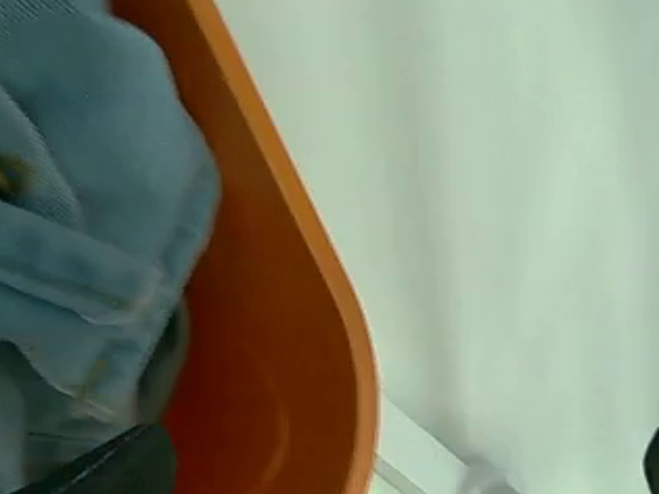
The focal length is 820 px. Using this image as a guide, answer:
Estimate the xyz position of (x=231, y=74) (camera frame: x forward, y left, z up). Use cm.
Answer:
(23.4, 2.6, 4.7)

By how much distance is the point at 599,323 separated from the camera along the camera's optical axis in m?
0.545

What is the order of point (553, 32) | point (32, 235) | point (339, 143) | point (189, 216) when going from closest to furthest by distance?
point (32, 235)
point (189, 216)
point (339, 143)
point (553, 32)

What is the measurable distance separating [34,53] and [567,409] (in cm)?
42.5

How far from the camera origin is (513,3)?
0.529 metres

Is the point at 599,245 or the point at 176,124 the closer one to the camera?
the point at 176,124

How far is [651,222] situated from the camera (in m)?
0.583

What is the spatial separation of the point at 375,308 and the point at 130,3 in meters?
0.252

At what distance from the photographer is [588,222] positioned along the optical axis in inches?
21.59

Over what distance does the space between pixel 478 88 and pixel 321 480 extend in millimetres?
324

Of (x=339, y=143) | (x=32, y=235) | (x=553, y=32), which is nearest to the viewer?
(x=32, y=235)

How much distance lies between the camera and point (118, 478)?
122mm

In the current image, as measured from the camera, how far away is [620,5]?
584 millimetres

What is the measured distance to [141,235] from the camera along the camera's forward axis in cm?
21.4

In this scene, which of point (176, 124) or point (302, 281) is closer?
point (176, 124)

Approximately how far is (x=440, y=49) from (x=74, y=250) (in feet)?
1.124

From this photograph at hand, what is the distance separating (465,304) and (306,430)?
0.813ft

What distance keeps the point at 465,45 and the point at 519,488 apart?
27.6 cm

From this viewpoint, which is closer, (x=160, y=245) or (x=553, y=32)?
(x=160, y=245)

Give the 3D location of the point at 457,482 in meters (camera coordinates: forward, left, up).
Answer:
(0.449, -0.072, -0.134)

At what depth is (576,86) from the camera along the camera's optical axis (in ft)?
1.815

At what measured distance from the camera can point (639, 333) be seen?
565 millimetres

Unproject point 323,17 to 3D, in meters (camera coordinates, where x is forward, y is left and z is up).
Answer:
(0.456, 0.002, 0.122)
